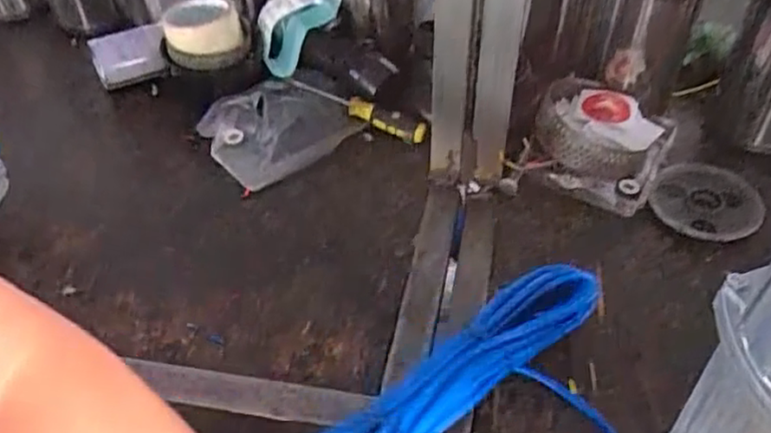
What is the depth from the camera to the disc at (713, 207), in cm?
74.4
